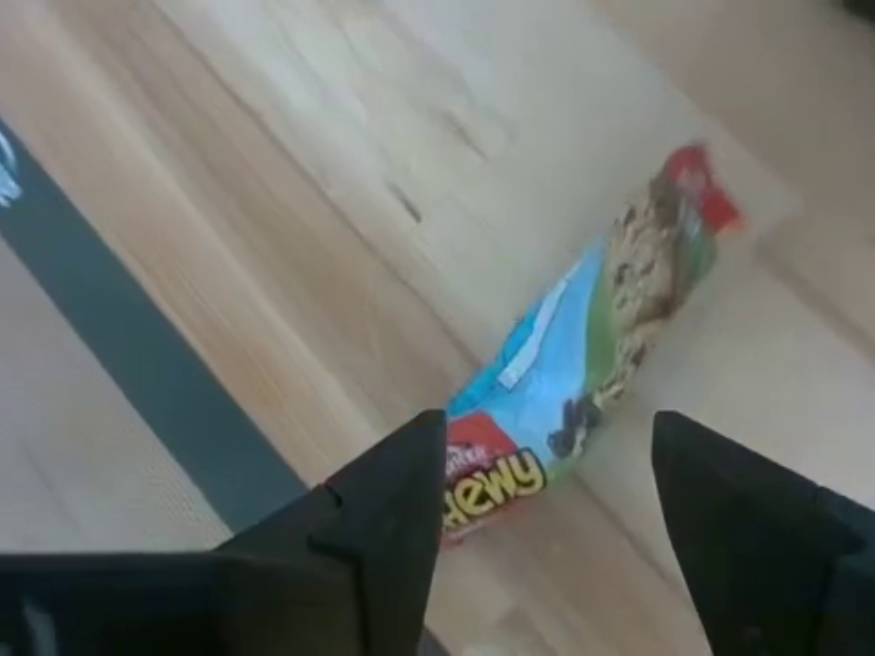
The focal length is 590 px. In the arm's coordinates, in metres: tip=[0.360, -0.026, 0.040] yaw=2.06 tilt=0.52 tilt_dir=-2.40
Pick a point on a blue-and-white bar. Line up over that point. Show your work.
Blue-and-white bar: at (600, 356)
Going straight down, the gripper lands at: (559, 428)
Offset right in the picture ≈ 0.010 m
Offset up in the picture ≈ 0.017 m
Picture right, in the arm's axes = (cos(yaw), sin(yaw)) = (cos(2.06), sin(2.06)) = (-0.470, 0.883)
Picture up, in the arm's axes = (-sin(yaw), cos(yaw)) = (-0.883, -0.470)
Move = offset right · picture right + offset up · picture up = 0.010 · (-0.470, 0.883) + 0.017 · (-0.883, -0.470) = (-0.020, 0.001) m
Target = tip + move = (0.360, -0.026) + (-0.020, 0.001) = (0.340, -0.025) m
Length of the move = √((-0.020)² + 0.001²) = 0.02002 m
Lined up already (within 0.02 m)? 0.02002 ≥ 0.02, so no
